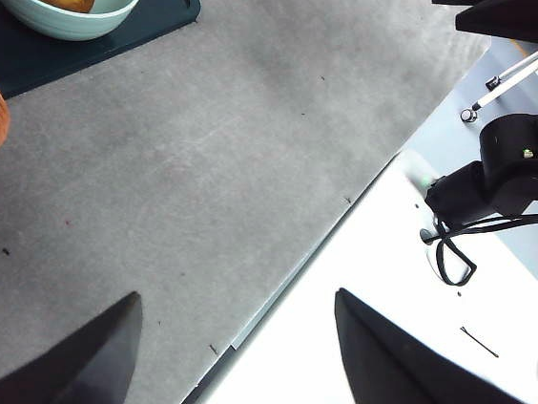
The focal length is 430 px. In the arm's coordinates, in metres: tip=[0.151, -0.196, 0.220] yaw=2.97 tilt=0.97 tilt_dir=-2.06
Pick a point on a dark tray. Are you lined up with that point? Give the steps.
Dark tray: pixel (21, 59)
Where the gripper would land if lowered vertically: (110, 392)
Gap right in the image ≈ -0.108 m
Gap up in the image ≈ 0.234 m
Image right, in the arm's axes = (cos(yaw), sin(yaw)) = (cos(2.97), sin(2.97)) = (-0.985, 0.171)
Image up, in the arm's axes = (-sin(yaw), cos(yaw)) = (-0.171, -0.985)
Move = gap right × image right + gap up × image up = -0.108 × (-0.985, 0.171) + 0.234 × (-0.171, -0.985) = (0.066, -0.249) m
Target = tip + move = (0.151, -0.196) + (0.066, -0.249) = (0.217, -0.445) m
Length of the move = √(0.066² + (-0.249)²) = 0.258 m
Lined up (within 0.02 m)? 0.258 ≥ 0.02, so no
